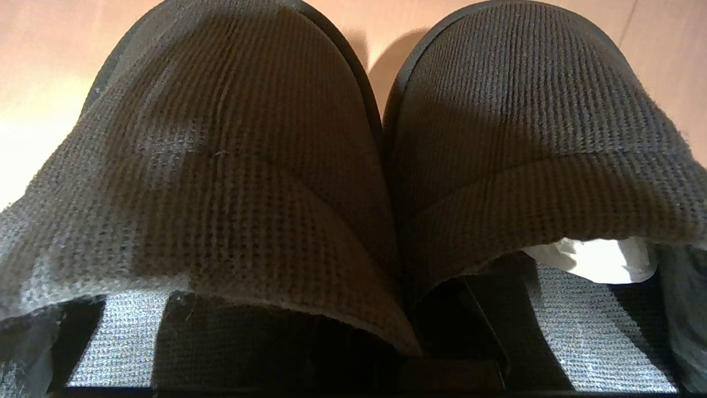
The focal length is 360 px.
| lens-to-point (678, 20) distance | 28.3 cm |
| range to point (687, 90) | 29.3 cm |
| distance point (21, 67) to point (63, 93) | 3.5 cm |
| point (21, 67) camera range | 27.5 cm |
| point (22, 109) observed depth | 28.0 cm |
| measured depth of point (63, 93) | 27.9 cm |
